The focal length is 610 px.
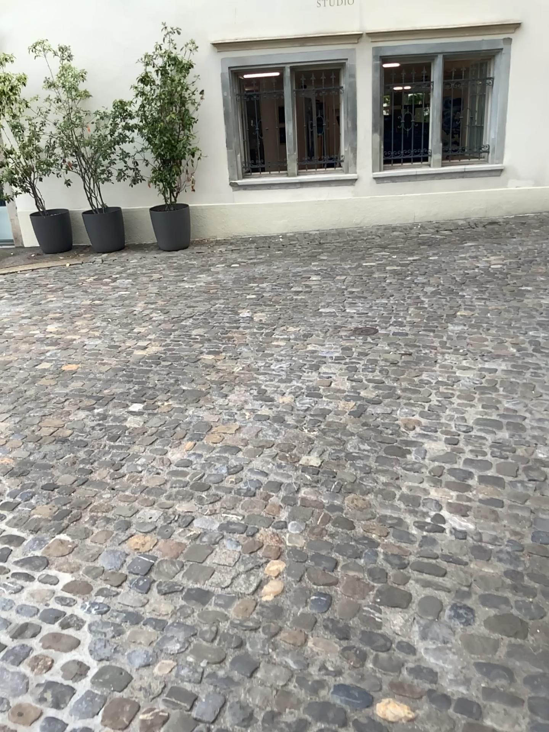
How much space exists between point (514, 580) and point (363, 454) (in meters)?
0.95

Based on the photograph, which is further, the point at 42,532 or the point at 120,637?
the point at 42,532

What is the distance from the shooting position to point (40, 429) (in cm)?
344

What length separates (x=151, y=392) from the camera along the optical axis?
379 cm

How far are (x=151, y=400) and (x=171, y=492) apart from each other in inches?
40.6

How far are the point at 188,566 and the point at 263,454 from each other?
819 mm

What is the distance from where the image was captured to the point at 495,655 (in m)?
1.83

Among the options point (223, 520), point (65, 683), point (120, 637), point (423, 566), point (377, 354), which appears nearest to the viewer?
point (65, 683)

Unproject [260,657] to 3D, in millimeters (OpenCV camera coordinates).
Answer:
(-40, 911, 1842)

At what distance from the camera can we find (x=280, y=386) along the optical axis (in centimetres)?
369

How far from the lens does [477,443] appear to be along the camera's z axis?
294 centimetres

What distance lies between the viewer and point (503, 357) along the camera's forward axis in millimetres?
3824

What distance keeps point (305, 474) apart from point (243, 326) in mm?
2209

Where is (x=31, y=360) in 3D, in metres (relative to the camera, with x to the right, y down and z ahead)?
(-1.81, 0.02, 4.53)

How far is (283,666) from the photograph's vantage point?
5.95 ft

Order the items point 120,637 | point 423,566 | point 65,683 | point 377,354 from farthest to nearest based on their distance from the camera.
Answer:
point 377,354 → point 423,566 → point 120,637 → point 65,683

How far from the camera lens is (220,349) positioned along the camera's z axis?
173 inches

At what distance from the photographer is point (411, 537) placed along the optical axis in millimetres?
2348

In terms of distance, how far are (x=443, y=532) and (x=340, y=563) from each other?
45 cm

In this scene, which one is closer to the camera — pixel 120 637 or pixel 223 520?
pixel 120 637

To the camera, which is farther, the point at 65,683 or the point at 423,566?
the point at 423,566

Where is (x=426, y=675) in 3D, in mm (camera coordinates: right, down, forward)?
(446, 925, 1769)

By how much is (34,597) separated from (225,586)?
688mm
